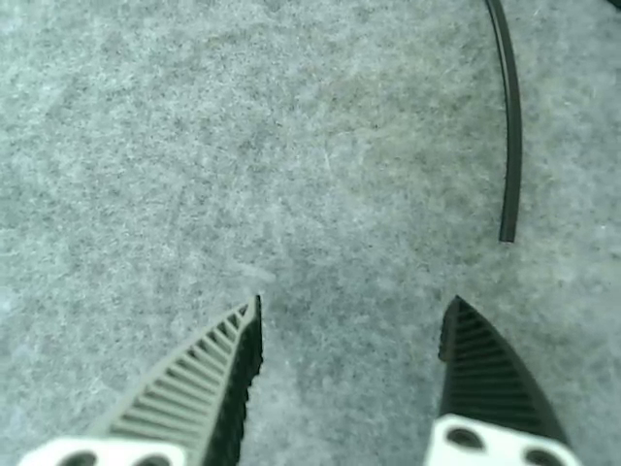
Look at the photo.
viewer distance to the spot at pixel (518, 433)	79 mm
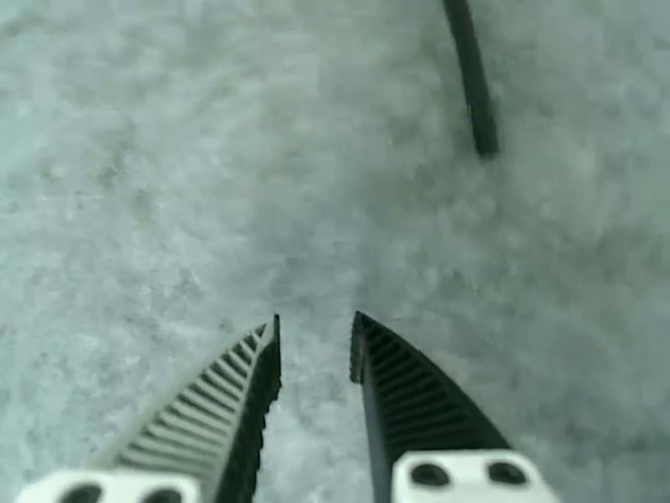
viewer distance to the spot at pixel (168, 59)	123 mm
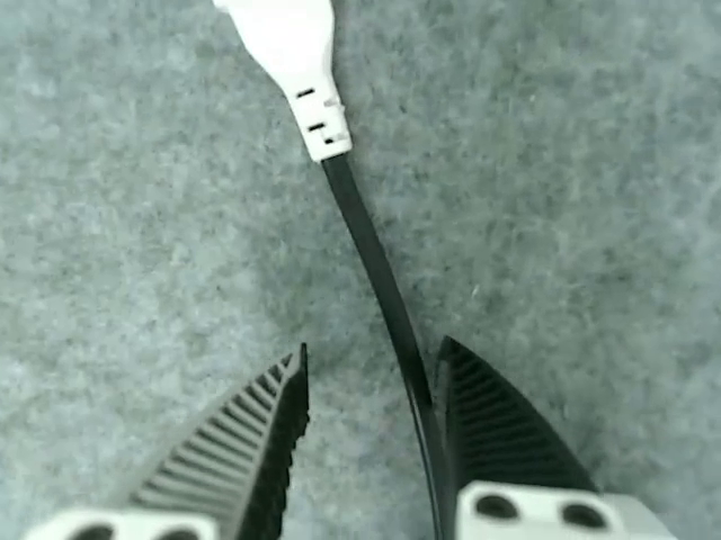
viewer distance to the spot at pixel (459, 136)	113 mm
